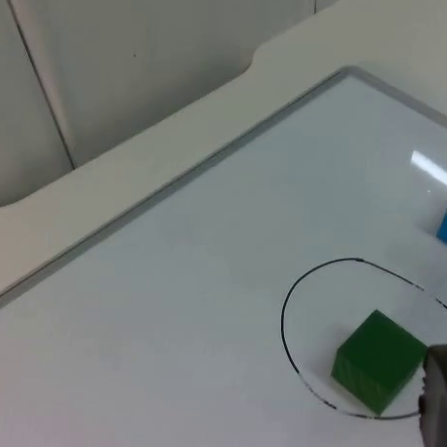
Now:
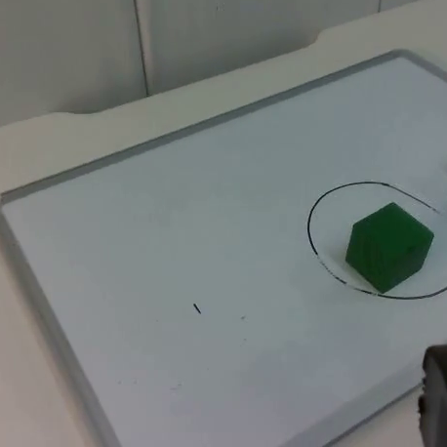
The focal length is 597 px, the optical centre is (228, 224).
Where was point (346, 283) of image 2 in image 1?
[337, 408]
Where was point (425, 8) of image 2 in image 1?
[364, 1]
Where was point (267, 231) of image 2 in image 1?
[238, 348]
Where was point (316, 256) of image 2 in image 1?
[298, 374]
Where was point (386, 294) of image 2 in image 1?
[382, 415]
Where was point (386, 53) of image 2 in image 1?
[331, 72]
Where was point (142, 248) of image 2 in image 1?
[98, 398]
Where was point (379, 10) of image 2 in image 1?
[315, 10]
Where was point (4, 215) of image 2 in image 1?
out of view
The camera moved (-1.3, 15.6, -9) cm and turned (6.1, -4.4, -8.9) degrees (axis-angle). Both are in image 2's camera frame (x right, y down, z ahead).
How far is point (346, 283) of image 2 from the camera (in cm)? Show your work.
Same point in image 1: (337, 408)
Lens distortion: small
With the camera's turn undone = (337, 408) rotated by (-6.1, 4.4, 8.9) degrees = (354, 503)
Parallax in y = 503 - 283 = 220 px
Pixels from centre = 503 - 224 = 279 px
Depth = (focal length · move down - pixels from centre · move ahead) / parallax = (597 · 15.6 - 279 · (-9)) / 220 = (9313.2 - (-2511)) / 220 = 11824.2 / 220 = 53.7 cm
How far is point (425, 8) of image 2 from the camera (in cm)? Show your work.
Same point in image 1: (364, 1)
Lens distortion: small
With the camera's turn undone = (364, 1) rotated by (-6.1, 4.4, 8.9) degrees = (436, 93)
Parallax in y = 93 - 8 = 85 px
Pixels from centre = 93 - 224 = -131 px
Depth = (focal length · move down - pixels from centre · move ahead) / parallax = (597 · 15.6 - (-131) · (-9)) / 85 = (9313.2 - 1179) / 85 = 8134.2 / 85 = 95.7 cm
